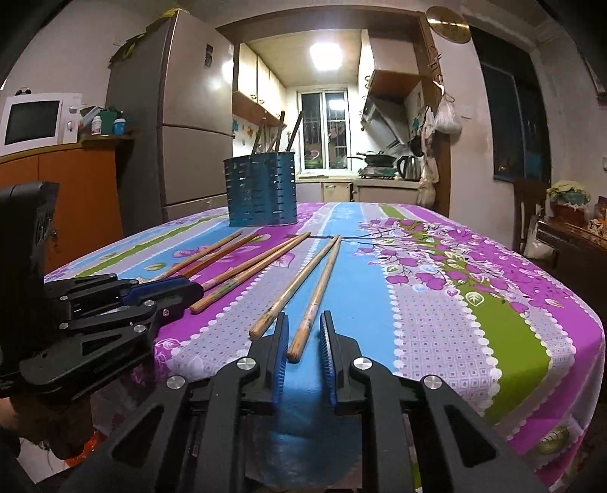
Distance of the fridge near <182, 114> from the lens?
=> Approximately 802 mm.
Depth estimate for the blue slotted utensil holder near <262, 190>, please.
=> Approximately 422 mm.
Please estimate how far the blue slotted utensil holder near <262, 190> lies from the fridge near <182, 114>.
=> Approximately 791 mm.
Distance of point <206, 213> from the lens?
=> Approximately 752 mm.
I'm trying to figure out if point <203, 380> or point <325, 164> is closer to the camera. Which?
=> Point <203, 380>.
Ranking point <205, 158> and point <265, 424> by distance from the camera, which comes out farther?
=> Point <205, 158>.
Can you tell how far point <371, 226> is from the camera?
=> Approximately 395 mm.
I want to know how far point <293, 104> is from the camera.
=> Approximately 3087 mm.
